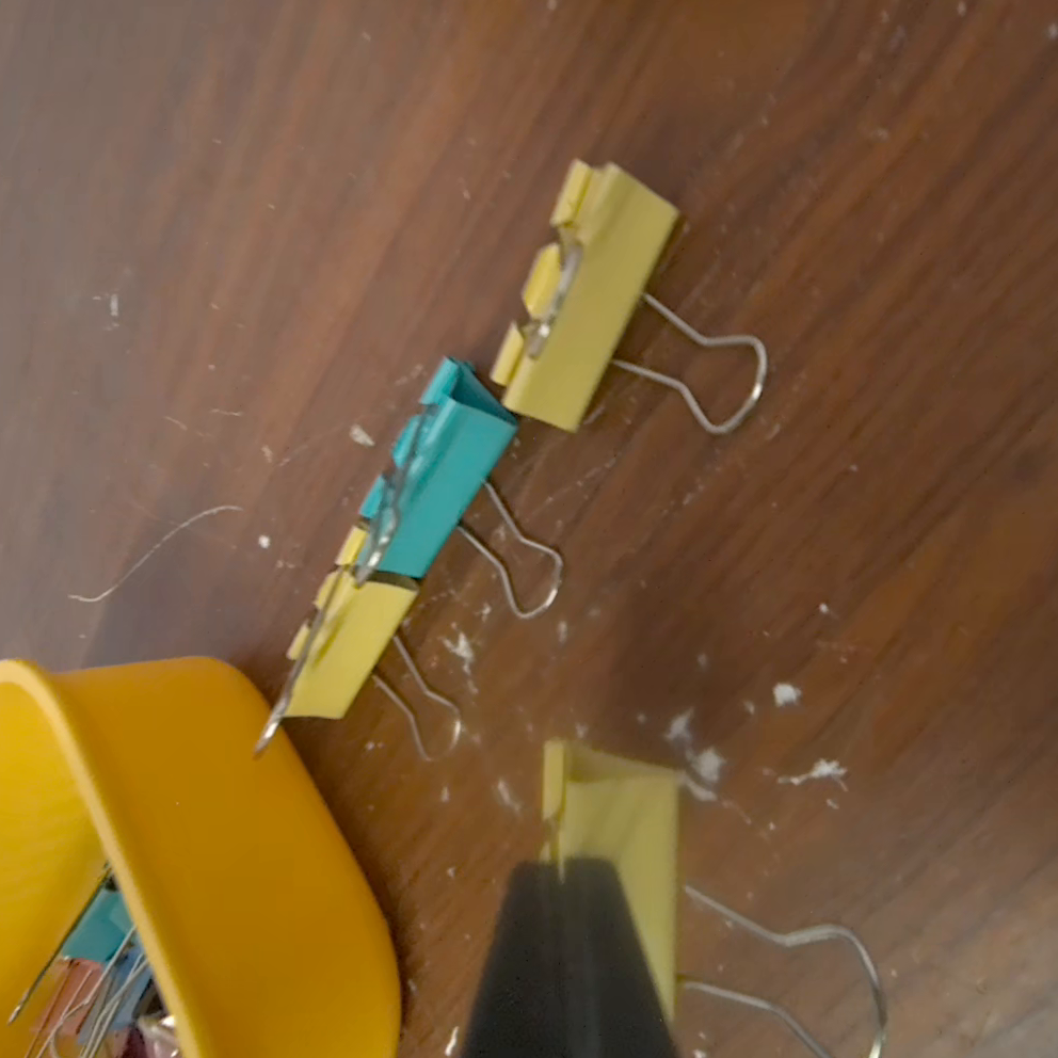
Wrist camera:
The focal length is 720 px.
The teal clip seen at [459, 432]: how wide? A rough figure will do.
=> 2 centimetres
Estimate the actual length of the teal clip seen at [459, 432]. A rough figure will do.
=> 5 centimetres
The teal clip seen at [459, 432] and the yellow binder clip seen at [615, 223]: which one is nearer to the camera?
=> the yellow binder clip
